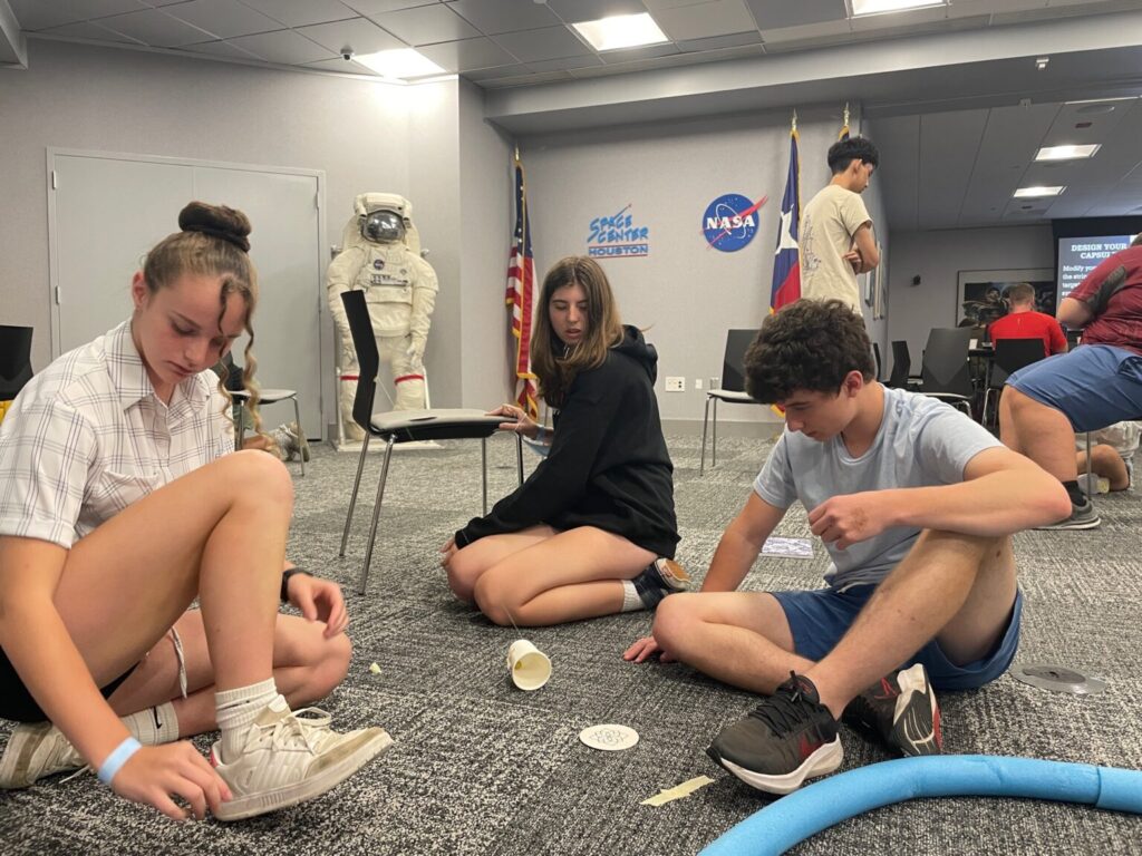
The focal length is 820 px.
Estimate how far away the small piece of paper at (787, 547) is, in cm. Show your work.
Opposite edges: (761, 550), (814, 553)
Physical size ≈ 17.1 cm
Size in pixels = √((814 - 761)² + (553 - 550)²) = 53 px
Distance = focal length · physical size / size in pixels = 820 · 17.1 / 53 = 264.6 cm
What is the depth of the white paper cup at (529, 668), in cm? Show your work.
Opposite edges: (527, 639), (527, 692)
Physical size ≈ 9.6 cm
Size in pixels = 692 - 639 = 53 px
Distance = focal length · physical size / size in pixels = 820 · 9.6 / 53 = 148.5 cm
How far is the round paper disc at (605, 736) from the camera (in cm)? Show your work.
Opposite edges: (578, 737), (639, 737)
Physical size ≈ 9.6 cm
Size in pixels = 639 - 578 = 61 px
Distance = focal length · physical size / size in pixels = 820 · 9.6 / 61 = 129.0 cm
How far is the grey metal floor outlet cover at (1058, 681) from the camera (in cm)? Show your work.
Opposite edges: (1011, 671), (1105, 687)
Physical size ≈ 17.7 cm
Size in pixels = √((1105 - 1011)² + (687 - 671)²) = 95 px
Distance = focal length · physical size / size in pixels = 820 · 17.7 / 95 = 152.8 cm
